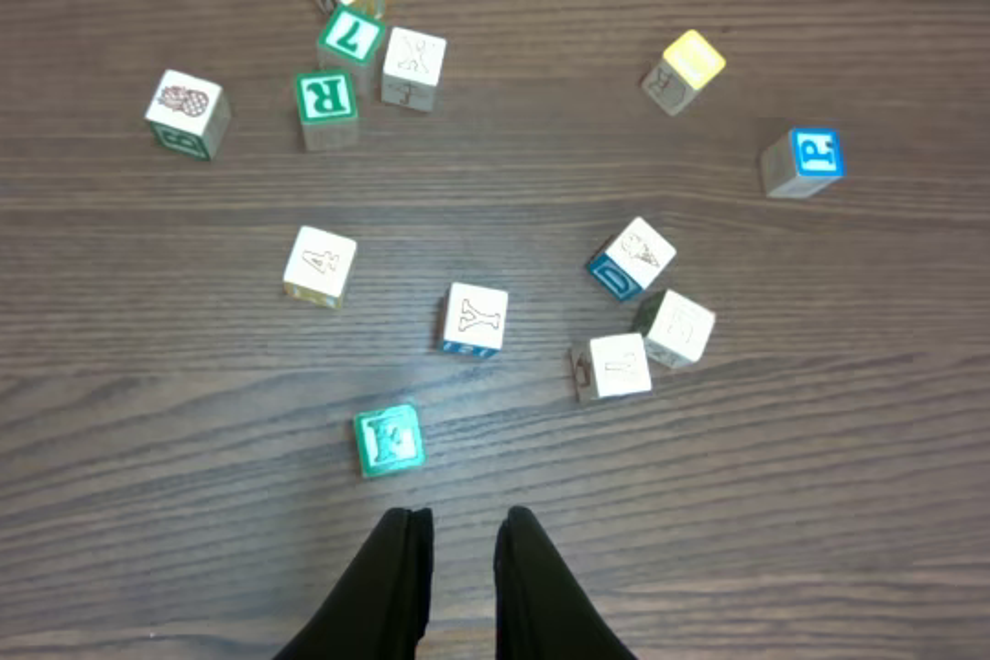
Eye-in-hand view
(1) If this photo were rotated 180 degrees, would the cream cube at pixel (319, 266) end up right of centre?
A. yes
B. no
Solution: A. yes
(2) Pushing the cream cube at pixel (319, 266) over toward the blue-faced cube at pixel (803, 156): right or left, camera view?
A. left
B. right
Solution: B. right
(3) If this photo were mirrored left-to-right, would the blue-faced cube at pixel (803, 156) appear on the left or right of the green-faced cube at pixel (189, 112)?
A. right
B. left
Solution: B. left
